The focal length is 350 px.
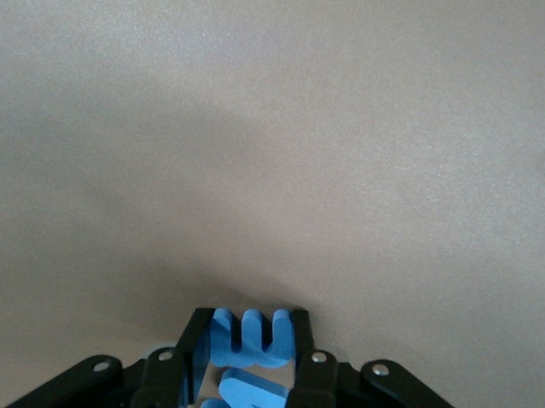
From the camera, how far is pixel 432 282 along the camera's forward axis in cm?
15.1

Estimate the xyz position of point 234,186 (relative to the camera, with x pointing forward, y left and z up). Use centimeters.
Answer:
(14.7, 1.6, 0.8)

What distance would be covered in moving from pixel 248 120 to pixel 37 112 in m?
0.089

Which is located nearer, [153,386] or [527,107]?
[153,386]

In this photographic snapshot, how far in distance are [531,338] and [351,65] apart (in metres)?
0.144

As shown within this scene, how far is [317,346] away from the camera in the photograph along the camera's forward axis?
0.157m

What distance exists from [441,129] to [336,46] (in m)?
0.054

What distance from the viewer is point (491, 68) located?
13.8cm

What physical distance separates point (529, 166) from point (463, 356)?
0.088 m

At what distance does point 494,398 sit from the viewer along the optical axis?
15.8 cm

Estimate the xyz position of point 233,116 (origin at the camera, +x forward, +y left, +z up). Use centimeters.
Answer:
(14.3, 1.6, 3.6)

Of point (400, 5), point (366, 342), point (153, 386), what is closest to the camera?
point (153, 386)

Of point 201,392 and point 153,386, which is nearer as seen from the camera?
point 153,386

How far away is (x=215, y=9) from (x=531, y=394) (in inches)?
8.57

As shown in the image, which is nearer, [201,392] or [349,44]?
[349,44]

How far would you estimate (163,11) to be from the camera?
0.138 m

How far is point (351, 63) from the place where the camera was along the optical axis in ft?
0.456

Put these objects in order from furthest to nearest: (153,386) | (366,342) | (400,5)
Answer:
(366,342) → (400,5) → (153,386)

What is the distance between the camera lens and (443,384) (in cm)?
15.7

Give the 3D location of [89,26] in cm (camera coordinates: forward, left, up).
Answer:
(14.0, 7.4, 7.1)

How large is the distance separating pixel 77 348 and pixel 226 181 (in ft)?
0.349

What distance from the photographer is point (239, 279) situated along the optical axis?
0.503 feet

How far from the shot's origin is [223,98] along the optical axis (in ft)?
0.467
